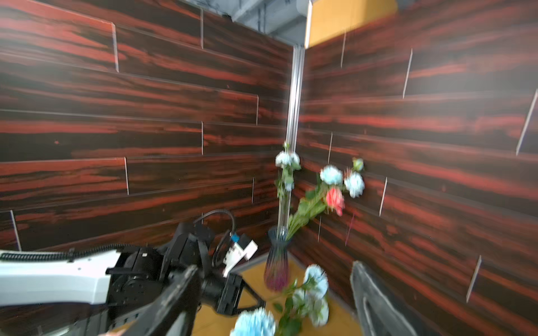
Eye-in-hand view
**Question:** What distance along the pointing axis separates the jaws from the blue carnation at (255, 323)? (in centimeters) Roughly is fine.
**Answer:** 9 centimeters.

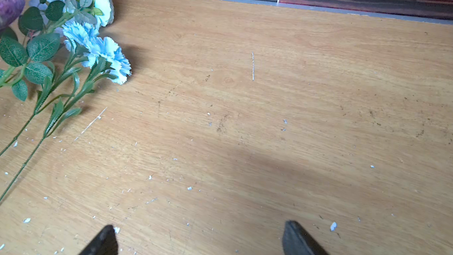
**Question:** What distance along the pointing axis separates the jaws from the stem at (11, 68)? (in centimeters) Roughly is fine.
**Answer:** 25 centimeters.

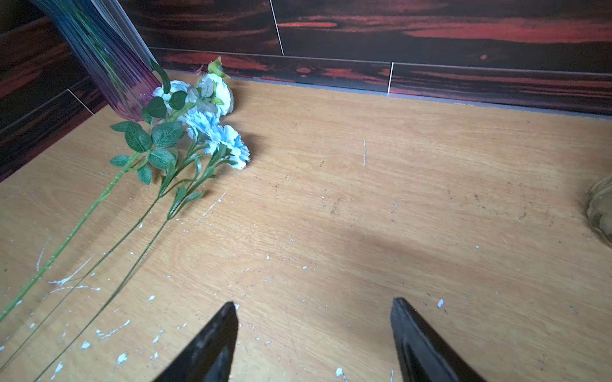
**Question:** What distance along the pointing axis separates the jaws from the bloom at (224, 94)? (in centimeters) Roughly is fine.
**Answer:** 37 centimeters.

